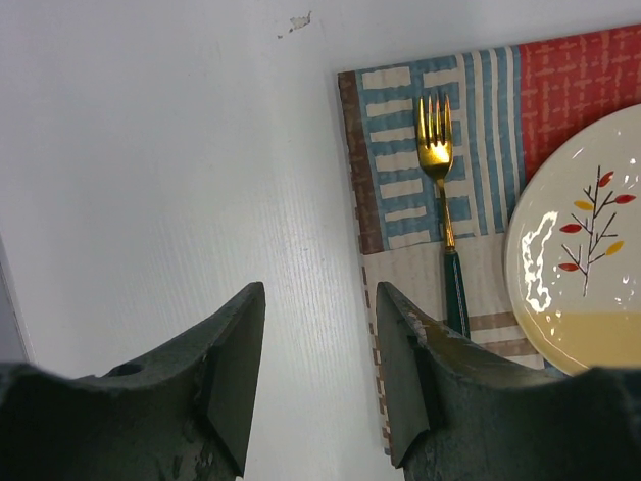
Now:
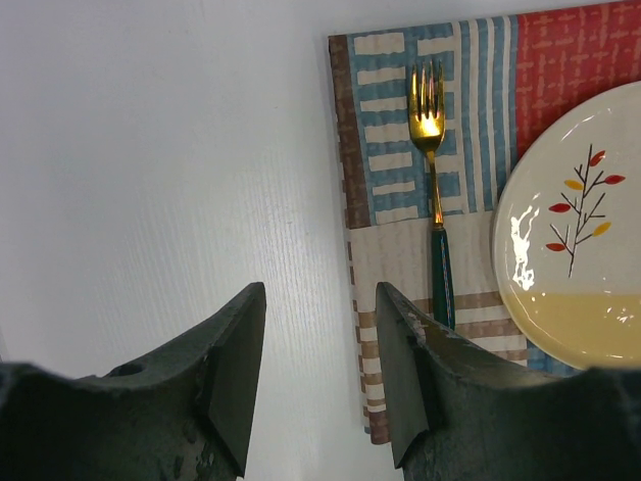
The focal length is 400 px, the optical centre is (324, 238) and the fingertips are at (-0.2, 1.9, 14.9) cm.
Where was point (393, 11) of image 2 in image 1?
[399, 47]
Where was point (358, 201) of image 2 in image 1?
[371, 228]
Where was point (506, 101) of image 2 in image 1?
[512, 127]
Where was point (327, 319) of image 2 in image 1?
[344, 342]
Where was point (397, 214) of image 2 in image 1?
[409, 239]
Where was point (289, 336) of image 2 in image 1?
[308, 359]
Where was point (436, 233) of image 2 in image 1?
[448, 256]
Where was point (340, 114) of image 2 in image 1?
[351, 146]
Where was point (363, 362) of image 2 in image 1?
[381, 383]
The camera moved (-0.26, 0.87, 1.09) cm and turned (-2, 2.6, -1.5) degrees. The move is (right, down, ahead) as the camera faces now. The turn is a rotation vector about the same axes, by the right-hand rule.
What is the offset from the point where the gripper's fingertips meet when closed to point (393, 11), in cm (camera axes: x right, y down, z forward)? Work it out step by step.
Same point in image 1: (399, 47)
Lens distortion: small
Without the rotation = (399, 47) rotated by (2, -2.6, 1.5) degrees = (387, 33)
Parallax in y = 33 - 11 = 22 px
Pixels from centre = 33 - 238 = -205 px
Depth = (focal length * move down - pixels from centre * move ahead) / parallax = (400 * 0.87 - (-205) * 1.09) / 22 = (348 - (-223.45)) / 22 = 571.45 / 22 = 26.0 cm
Right of the camera = (x - centre x) * depth / focal length = (393 - 324) * 26.0 / 400 = 4.5 cm
Down from the camera = (y - centre y) * depth / focal length = (11 - 238) * 26.0 / 400 = -14.8 cm
Offset = (right, down, depth) - fingertips = (4.5, -14.8, 26.0) - (-0.2, 1.9, 14.9) = (4.7, -16.7, 11.1) cm
Is that point where the fingertips would close? no
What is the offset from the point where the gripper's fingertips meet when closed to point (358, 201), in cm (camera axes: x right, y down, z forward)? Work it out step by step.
Same point in image 1: (371, 228)
Lens distortion: small
Without the rotation = (371, 228) rotated by (2, -2.6, 1.5) degrees = (353, 215)
Parallax in y = 215 - 201 = 14 px
Pixels from centre = 215 - 238 = -23 px
Depth = (focal length * move down - pixels from centre * move ahead) / parallax = (400 * 0.87 - (-23) * 1.09) / 14 = (348 - (-25.07)) / 14 = 373.07 / 14 = 26.6 cm
Right of the camera = (x - centre x) * depth / focal length = (358 - 324) * 26.6 / 400 = 2.3 cm
Down from the camera = (y - centre y) * depth / focal length = (201 - 238) * 26.6 / 400 = -2.5 cm
Offset = (right, down, depth) - fingertips = (2.3, -2.5, 26.6) - (-0.2, 1.9, 14.9) = (2.5, -4.4, 11.7) cm
Is that point where the fingertips would close? no
